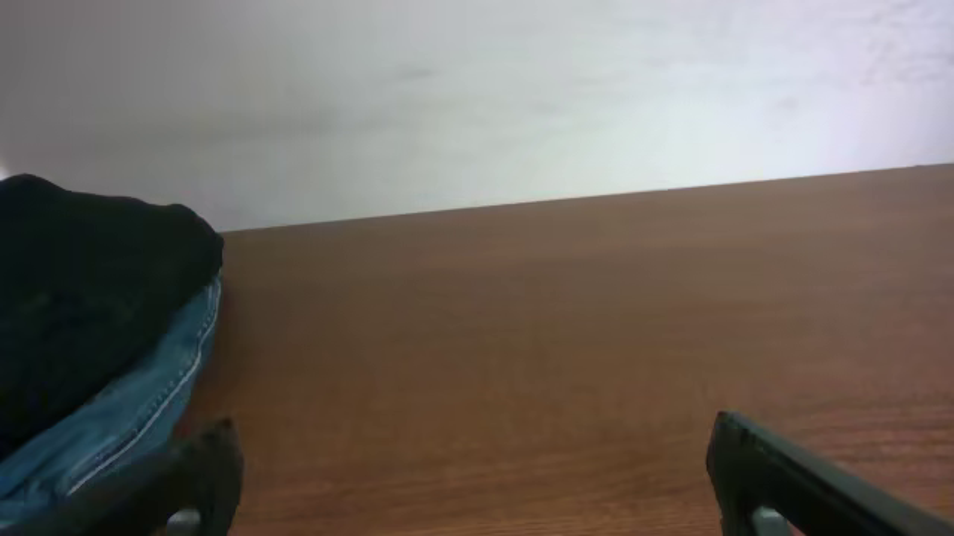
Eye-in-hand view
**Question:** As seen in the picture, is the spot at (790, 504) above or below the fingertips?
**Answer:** The spot at (790, 504) appears below the fingertips in the picture.

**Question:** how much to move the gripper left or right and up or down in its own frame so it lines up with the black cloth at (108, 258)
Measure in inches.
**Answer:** Move the gripper 10.3 inches left and 2.7 inches down.

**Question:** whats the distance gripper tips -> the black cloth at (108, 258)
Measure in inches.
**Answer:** Around 14.1 inches, I'd say.

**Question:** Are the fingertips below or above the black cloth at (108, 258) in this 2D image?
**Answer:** The fingertips appear below the black cloth at (108, 258) in the 2D image.

